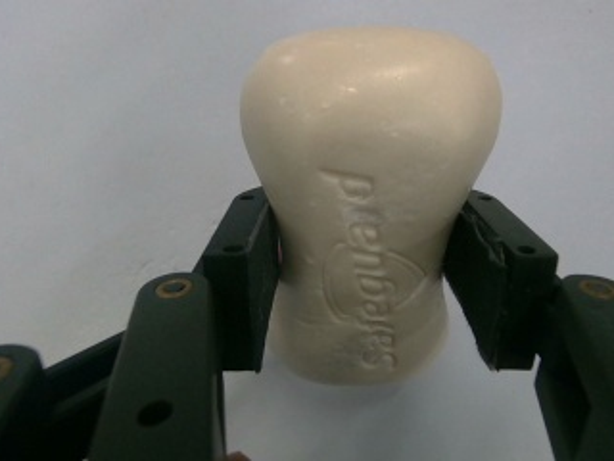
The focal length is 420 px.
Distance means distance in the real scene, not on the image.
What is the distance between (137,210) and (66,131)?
3.8 centimetres

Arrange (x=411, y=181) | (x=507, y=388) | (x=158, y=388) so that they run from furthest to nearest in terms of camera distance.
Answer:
(x=507, y=388) > (x=411, y=181) > (x=158, y=388)

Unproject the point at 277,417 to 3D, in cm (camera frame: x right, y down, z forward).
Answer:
(-0.9, 6.1, 13.6)

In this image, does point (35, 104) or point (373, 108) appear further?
point (35, 104)

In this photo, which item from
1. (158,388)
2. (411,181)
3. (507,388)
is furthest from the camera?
(507,388)

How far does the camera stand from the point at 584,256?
0.14 metres

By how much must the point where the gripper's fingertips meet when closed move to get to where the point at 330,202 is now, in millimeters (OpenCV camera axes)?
(-7, -1, -22)

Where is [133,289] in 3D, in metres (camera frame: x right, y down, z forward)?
(-0.057, 0.019, 0.142)

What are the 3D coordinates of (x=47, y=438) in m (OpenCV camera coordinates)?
(-0.038, 0.030, 0.063)

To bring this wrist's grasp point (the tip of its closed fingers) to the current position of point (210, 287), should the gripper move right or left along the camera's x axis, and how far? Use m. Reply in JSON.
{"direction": "left", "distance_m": 0.030}

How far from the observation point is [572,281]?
7.3 centimetres

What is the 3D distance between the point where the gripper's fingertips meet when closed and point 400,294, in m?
0.03

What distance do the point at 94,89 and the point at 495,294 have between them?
0.15m

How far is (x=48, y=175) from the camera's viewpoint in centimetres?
14.8

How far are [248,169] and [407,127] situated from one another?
0.266ft

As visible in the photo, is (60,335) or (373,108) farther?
(60,335)

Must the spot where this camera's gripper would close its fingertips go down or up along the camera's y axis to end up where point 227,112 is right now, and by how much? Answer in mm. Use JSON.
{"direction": "up", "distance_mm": 37}

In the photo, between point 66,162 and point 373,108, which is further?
point 66,162

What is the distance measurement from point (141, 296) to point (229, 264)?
16 mm

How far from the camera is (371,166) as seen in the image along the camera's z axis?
7.9 centimetres

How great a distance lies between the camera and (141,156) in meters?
0.15

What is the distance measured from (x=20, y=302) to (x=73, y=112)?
0.218 feet

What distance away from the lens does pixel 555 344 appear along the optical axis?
0.07 meters

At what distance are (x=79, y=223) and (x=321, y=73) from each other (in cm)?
10.8

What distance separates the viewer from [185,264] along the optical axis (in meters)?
0.14

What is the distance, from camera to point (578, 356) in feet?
0.20

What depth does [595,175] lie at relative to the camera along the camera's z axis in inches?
5.71
